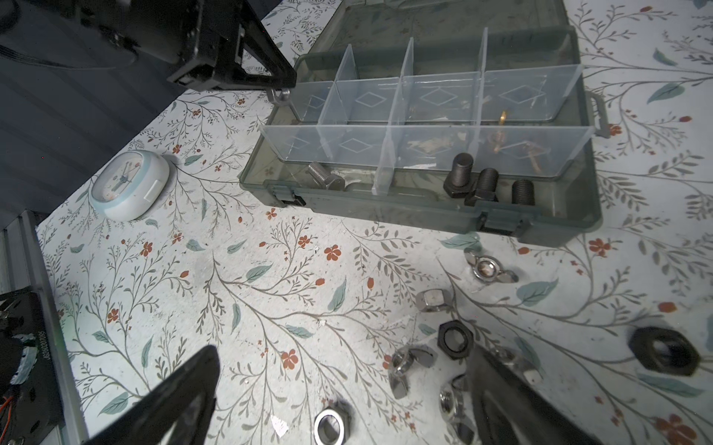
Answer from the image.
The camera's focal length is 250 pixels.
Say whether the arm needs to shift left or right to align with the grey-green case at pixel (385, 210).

Right

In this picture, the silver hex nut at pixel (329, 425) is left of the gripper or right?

Left

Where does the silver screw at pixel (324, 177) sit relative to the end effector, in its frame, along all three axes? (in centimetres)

Left 2.5 cm, up 0.4 cm and forward 19.8 cm

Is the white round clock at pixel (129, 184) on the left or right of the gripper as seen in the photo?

Left

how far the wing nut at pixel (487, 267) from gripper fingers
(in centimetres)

Approx. 16.2 cm

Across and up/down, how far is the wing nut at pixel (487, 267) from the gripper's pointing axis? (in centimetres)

Right 11.6 cm and down 3.9 cm

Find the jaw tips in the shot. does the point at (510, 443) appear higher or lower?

Lower

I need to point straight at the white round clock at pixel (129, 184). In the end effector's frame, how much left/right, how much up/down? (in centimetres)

Left 29.0 cm and down 2.3 cm

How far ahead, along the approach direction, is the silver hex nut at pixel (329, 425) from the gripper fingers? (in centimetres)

Approx. 4.1 cm

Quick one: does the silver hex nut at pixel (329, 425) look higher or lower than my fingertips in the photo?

Lower

